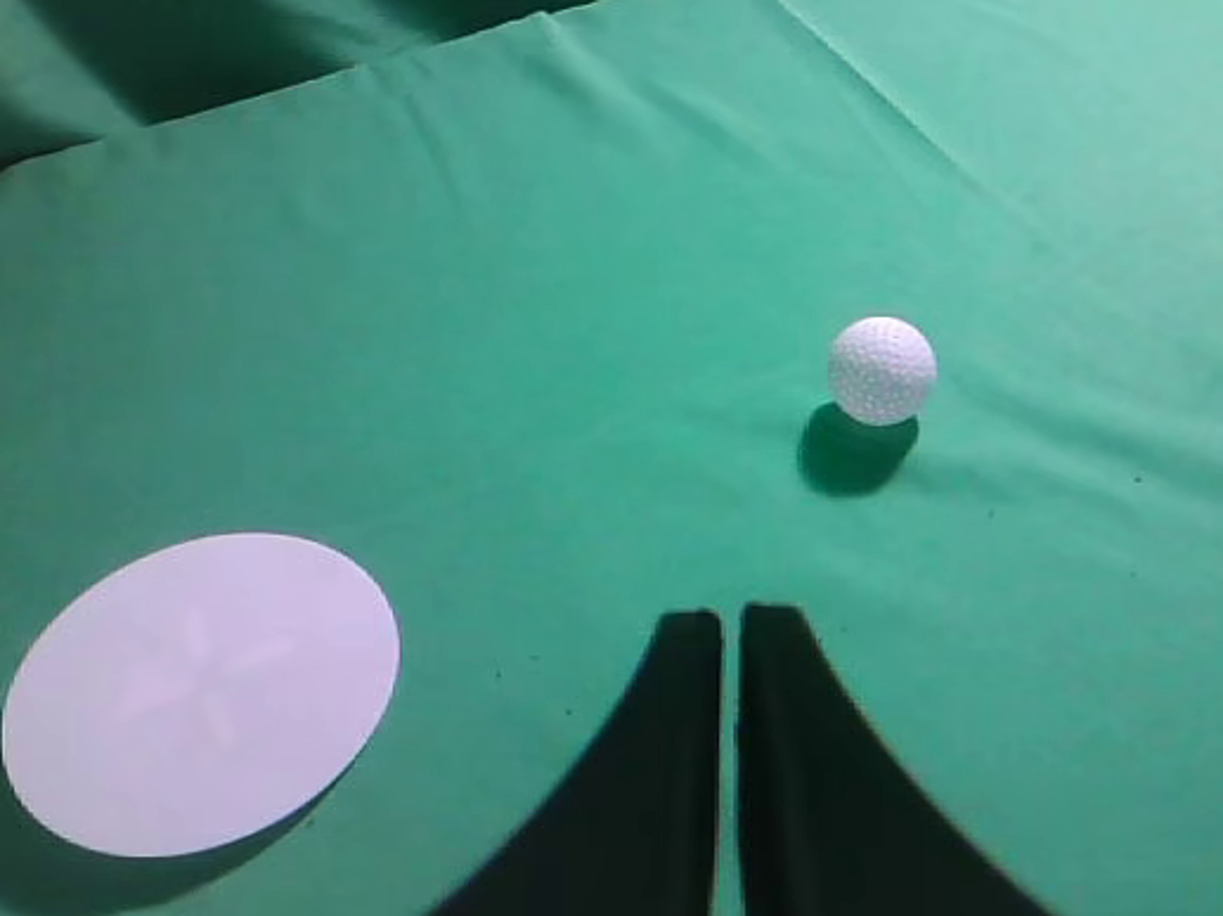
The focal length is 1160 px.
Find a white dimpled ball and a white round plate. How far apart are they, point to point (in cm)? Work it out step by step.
White dimpled ball: at (881, 358), depth ~ 41.7 cm
White round plate: at (211, 685), depth ~ 38.1 cm
Offset in the image plane ~ 24.8 cm
Depth offset = 41.7 - 38.1 = 3.6 cm
Total distance = sqrt(offset in the image plane**2 + depth offset**2) = sqrt(24.8**2 + 3.6**2) = 25.1 cm
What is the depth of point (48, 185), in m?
0.638
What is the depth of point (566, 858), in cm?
7.4
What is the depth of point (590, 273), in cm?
53.2
